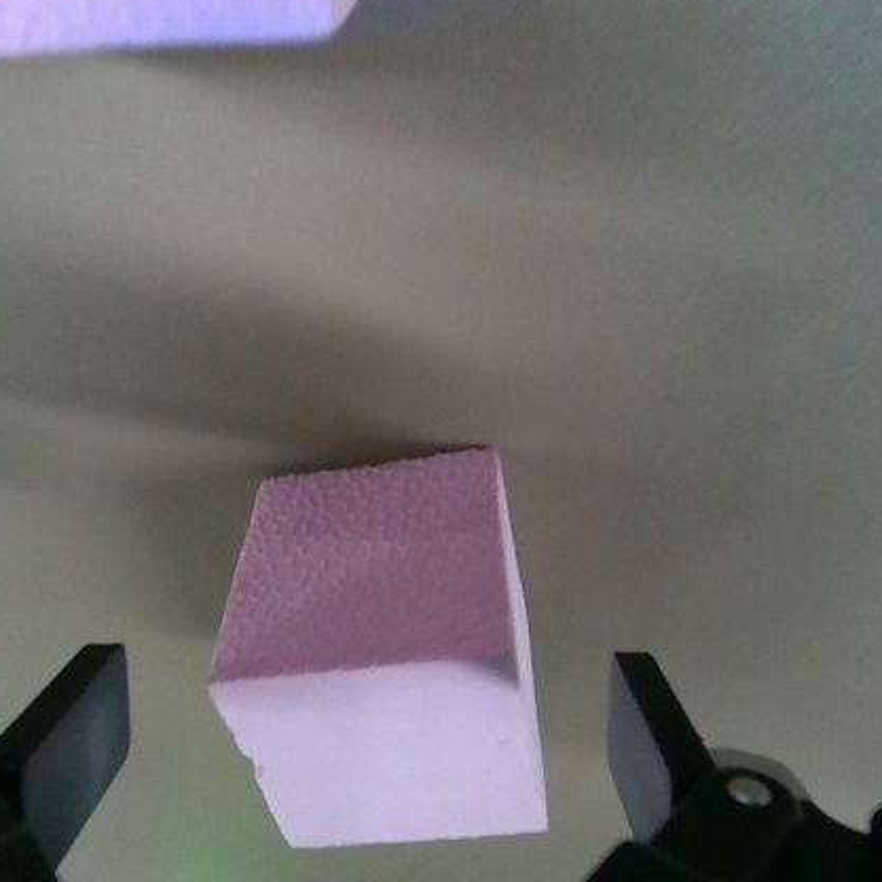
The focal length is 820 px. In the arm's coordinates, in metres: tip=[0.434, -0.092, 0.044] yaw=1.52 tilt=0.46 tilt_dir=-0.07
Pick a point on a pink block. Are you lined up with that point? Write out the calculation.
Pink block: pixel (369, 686)
Where the gripper would land: (369, 693)
Error right in the image ≈ 0.000 m
Error up in the image ≈ 0.012 m
Image right, in the arm's axes = (cos(yaw), sin(yaw)) = (cos(1.52), sin(1.52)) = (0.051, 0.999)
Image up, in the arm's axes = (-sin(yaw), cos(yaw)) = (-0.999, 0.051)
Move = error right · image right + error up · image up = 0.000 · (0.051, 0.999) + 0.012 · (-0.999, 0.051) = (-0.012, 0.001) m
Target = tip + move = (0.434, -0.092) + (-0.012, 0.001) = (0.422, -0.091) m
Distance to move = √((-0.012)² + 0.001²) = 0.012 m
Lined up (within 0.02 m)? 0.012 < 0.02, so yes
